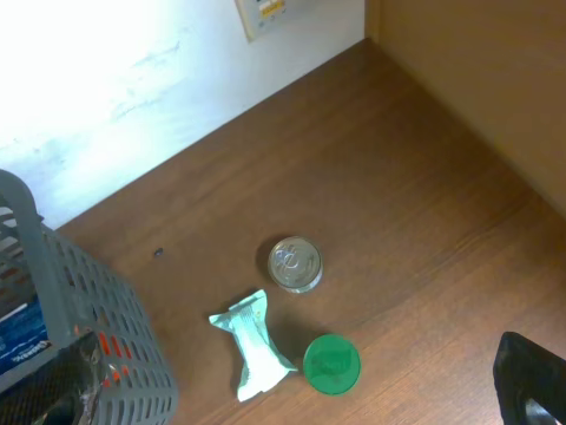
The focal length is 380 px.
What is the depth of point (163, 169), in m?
0.66
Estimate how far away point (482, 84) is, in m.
0.55
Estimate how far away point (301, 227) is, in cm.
59.1
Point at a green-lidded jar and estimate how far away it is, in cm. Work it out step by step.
Position in the image: (333, 358)
Edge pixels: (331, 334), (331, 394)
Size in pixels = 394 − 334 = 60 px
Actual size ≈ 6.4 cm
Depth = focal length × actual size ÷ size in pixels = 380 × 6.4 ÷ 60 = 40.5 cm
